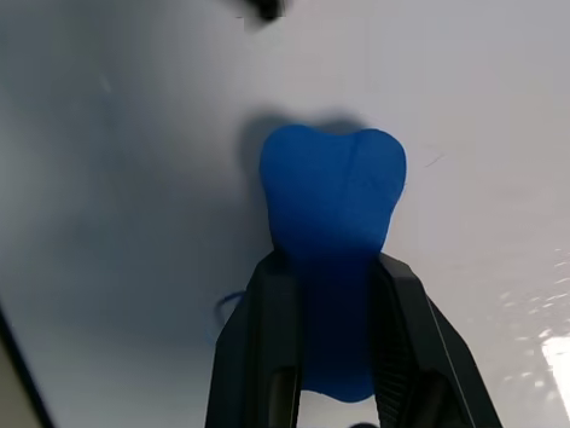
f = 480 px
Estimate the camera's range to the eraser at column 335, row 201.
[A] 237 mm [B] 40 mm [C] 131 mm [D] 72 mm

[C]

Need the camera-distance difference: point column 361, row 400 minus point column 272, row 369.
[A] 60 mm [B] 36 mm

[A]

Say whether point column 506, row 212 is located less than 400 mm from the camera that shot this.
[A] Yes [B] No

[A]

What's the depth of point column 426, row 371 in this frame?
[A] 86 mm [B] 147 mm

[A]

